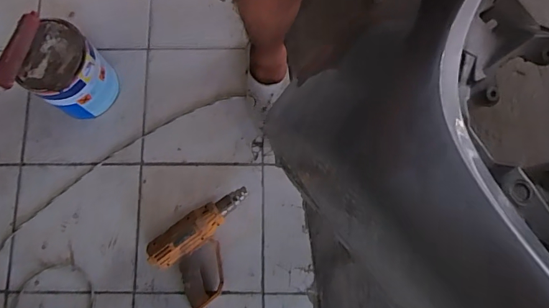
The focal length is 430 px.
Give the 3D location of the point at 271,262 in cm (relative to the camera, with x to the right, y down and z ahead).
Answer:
(-0.8, 25.8, 102.4)

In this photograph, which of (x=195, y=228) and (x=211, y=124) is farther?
(x=211, y=124)

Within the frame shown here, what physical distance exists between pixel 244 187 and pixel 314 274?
0.262 m

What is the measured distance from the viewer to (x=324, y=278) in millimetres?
1020

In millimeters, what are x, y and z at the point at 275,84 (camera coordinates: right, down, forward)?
(1, -166, 1020)

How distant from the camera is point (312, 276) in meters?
1.019

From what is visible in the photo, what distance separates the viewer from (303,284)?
1014 mm

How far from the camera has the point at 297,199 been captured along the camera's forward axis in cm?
105.4

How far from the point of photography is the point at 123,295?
1.003 m

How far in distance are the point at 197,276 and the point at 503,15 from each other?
83.2 centimetres

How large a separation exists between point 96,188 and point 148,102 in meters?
0.251

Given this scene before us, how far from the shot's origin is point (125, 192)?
105.2 cm

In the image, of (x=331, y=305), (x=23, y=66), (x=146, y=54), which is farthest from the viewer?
(x=146, y=54)

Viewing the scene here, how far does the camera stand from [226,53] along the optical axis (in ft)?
3.686

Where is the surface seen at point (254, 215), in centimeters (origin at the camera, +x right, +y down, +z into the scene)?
(-4.9, 14.9, 103.5)

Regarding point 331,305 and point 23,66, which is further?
point 331,305

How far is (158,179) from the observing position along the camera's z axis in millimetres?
1063

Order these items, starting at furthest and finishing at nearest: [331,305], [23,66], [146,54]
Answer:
[146,54]
[331,305]
[23,66]

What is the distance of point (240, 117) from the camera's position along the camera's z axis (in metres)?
1.081

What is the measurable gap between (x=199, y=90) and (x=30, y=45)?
0.395 meters

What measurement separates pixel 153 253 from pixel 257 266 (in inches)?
9.57

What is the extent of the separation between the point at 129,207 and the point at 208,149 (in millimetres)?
240
